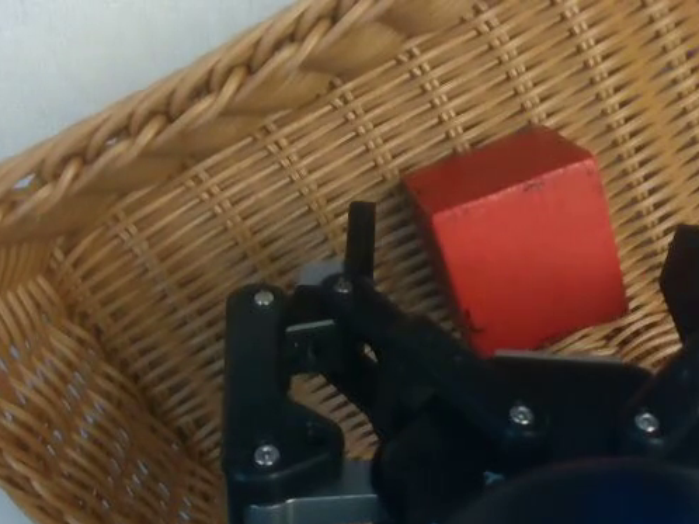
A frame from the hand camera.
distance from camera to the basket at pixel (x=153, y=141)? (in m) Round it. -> Around 0.22 m.
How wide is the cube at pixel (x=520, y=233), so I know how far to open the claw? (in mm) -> Around 51 mm.
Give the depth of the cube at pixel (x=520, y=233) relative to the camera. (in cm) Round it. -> Around 24 cm.
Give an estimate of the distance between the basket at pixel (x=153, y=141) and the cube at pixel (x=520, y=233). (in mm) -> Around 102 mm.
